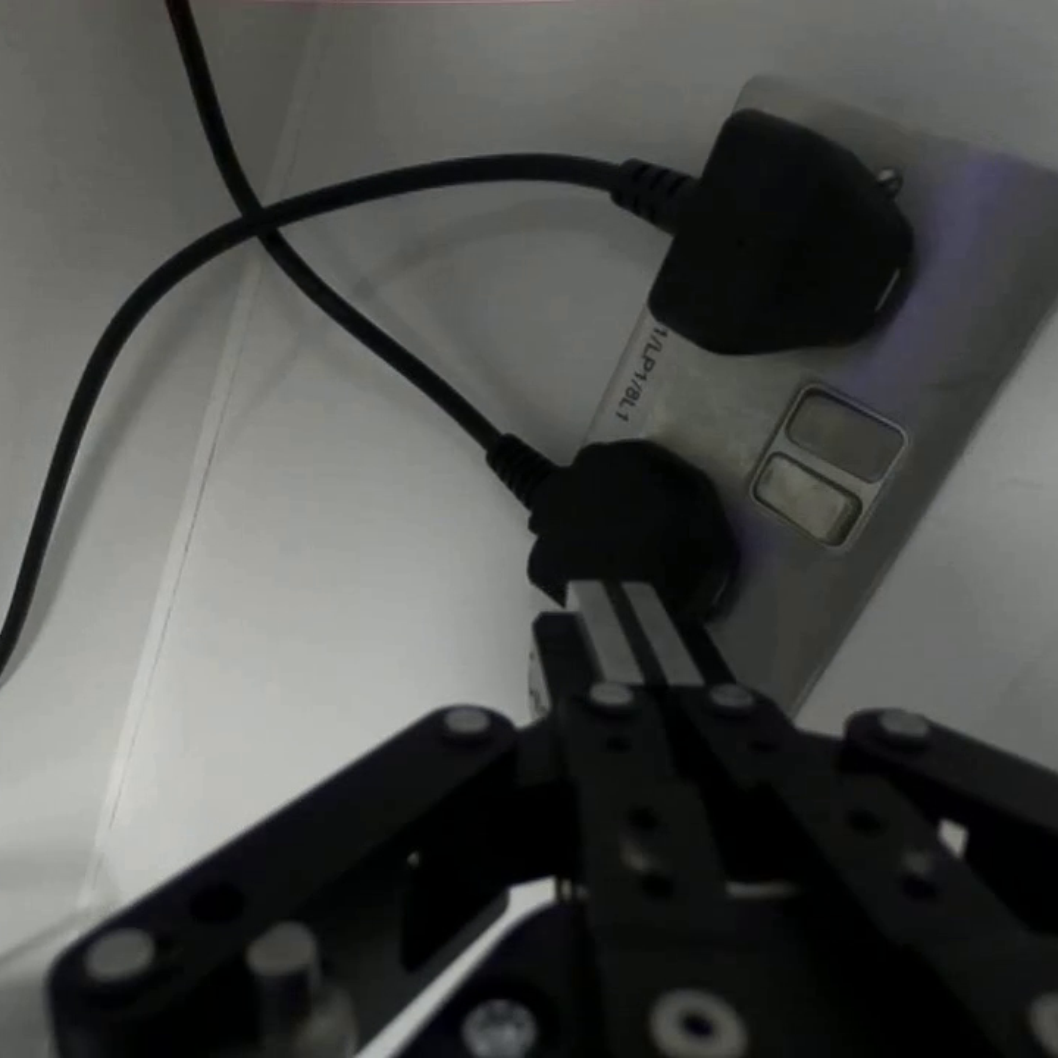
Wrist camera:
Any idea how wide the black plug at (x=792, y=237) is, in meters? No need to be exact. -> approx. 0.05 m
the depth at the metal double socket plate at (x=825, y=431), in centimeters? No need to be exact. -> approx. 23 cm
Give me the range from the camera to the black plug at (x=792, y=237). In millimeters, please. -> approx. 211 mm
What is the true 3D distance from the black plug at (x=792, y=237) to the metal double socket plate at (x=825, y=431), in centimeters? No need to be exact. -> approx. 5 cm
